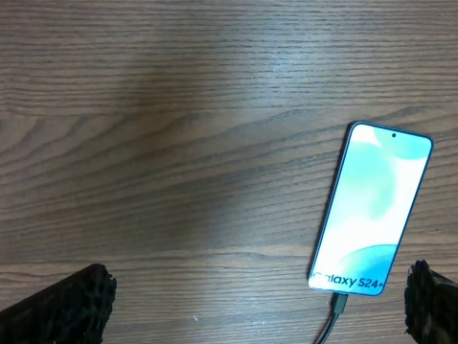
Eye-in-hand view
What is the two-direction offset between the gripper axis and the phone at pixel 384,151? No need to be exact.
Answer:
right 10 cm, down 3 cm
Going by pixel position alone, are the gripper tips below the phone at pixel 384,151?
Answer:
yes
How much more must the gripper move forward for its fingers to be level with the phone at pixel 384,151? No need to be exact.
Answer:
17 cm
